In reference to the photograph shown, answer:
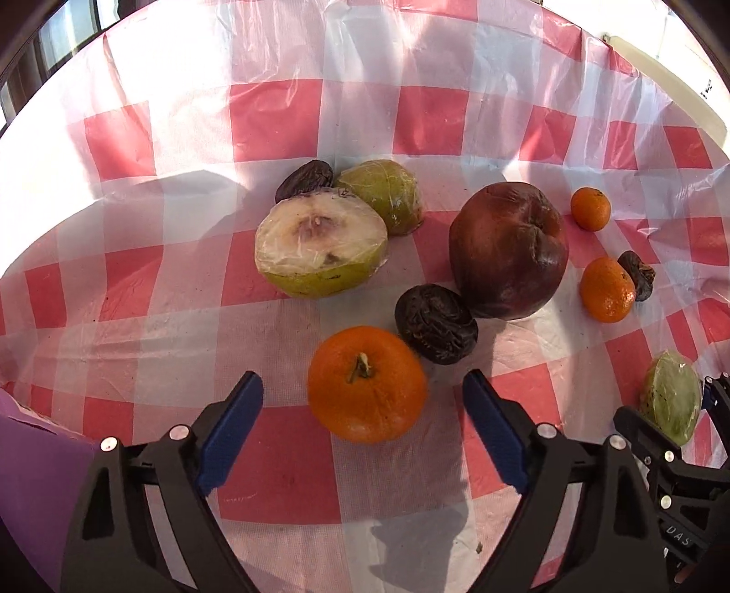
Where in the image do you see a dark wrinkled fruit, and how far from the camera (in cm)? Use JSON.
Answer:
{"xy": [436, 324], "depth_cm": 11.0}

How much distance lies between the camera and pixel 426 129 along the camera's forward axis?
0.171 m

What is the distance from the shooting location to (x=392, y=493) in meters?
0.097

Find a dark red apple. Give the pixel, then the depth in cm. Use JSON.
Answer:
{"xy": [509, 250], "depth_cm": 10.3}

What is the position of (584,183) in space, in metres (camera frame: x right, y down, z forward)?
(0.215, -0.115, 0.194)

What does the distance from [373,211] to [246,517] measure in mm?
158

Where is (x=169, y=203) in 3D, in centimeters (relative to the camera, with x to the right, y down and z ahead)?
(-13.6, -6.8, 15.5)

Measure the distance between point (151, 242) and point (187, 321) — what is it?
79 mm

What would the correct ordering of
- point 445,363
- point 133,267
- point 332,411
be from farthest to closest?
point 133,267
point 445,363
point 332,411

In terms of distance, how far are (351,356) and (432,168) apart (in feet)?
0.540

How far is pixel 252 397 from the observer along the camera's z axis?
0.098 metres

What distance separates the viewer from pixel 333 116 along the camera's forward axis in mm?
149

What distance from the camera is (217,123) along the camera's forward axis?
0.430ft

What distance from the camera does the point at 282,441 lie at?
4.27 inches

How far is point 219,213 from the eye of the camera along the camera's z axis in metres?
0.171

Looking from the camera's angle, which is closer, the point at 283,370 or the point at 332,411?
the point at 332,411

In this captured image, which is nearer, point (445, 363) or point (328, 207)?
point (445, 363)

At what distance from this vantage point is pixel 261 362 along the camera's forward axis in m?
0.126

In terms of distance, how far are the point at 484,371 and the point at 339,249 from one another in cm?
8.8

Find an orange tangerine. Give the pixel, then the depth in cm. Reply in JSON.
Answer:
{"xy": [367, 384], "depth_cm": 8.7}
